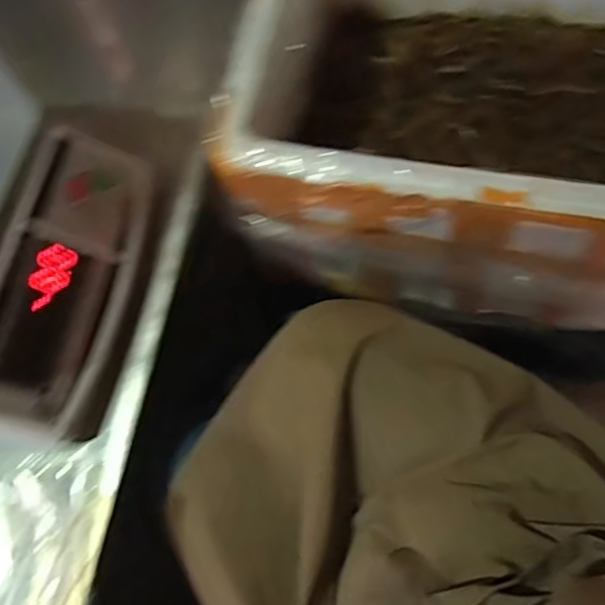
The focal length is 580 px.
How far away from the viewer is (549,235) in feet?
1.833

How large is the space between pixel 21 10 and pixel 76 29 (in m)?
0.170

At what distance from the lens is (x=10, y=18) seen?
73.09 inches

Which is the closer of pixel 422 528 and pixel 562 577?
pixel 562 577

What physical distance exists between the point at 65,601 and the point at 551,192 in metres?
0.532

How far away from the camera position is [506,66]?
0.787 meters

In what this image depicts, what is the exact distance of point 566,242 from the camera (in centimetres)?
55.9

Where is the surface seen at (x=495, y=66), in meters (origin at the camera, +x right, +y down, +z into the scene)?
(0.264, -0.324, 0.790)

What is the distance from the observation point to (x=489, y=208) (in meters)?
0.547

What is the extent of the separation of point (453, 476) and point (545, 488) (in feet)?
0.227

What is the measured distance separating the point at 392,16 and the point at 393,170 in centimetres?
40.4

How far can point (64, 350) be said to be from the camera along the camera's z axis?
1.593ft

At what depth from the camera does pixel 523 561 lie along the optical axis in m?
0.426

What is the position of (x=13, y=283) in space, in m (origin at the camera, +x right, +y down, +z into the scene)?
(-0.236, -0.017, 0.471)

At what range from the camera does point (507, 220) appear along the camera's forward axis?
0.558 m

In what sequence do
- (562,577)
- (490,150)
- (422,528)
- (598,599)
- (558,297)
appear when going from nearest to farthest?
(598,599) → (562,577) → (422,528) → (558,297) → (490,150)

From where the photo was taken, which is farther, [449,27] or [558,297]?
[449,27]

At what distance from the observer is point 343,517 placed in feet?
1.600

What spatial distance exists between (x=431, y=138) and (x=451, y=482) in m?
0.486

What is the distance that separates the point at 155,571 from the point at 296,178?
534mm

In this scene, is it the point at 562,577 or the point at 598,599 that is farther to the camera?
the point at 562,577

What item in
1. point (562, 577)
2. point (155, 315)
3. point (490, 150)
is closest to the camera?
point (562, 577)

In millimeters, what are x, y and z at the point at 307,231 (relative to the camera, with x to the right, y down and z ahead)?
(5, -81, 644)
